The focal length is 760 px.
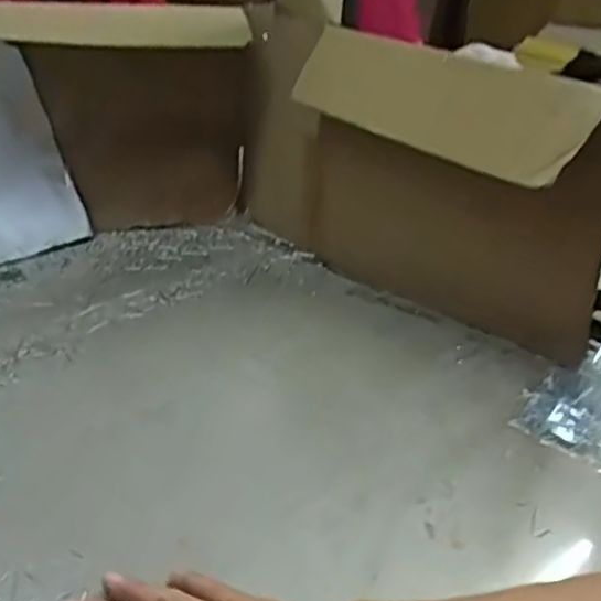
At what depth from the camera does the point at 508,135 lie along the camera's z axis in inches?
26.59

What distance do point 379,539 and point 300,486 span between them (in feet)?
0.261

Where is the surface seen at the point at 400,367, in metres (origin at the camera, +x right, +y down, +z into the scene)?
(0.095, 0.063, 0.708)

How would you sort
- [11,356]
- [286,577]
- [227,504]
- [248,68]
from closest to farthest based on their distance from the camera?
1. [286,577]
2. [227,504]
3. [11,356]
4. [248,68]

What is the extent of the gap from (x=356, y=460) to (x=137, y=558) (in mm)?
183

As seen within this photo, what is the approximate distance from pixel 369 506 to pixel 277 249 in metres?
0.480

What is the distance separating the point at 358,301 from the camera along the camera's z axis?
2.759ft

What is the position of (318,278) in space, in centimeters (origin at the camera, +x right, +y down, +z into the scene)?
(2.1, -2.5, 87.8)

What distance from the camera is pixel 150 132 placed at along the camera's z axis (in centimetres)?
106.0

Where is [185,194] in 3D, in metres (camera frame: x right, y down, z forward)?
(-0.167, -0.154, 1.122)

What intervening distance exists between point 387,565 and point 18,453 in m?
0.286

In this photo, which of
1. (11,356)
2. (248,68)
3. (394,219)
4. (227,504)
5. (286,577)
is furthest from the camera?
(248,68)

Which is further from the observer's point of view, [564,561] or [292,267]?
[292,267]

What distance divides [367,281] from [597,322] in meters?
0.257

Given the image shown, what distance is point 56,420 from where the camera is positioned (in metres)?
0.602

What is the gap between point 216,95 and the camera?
95.8 cm

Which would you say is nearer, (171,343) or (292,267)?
(171,343)

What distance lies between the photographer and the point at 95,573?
1.532 feet

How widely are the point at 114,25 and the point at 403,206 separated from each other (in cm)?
41.6

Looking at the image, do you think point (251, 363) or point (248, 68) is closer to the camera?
point (251, 363)

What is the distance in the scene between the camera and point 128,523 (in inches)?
19.64

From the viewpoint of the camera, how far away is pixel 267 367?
705 mm

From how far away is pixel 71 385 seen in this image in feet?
2.163
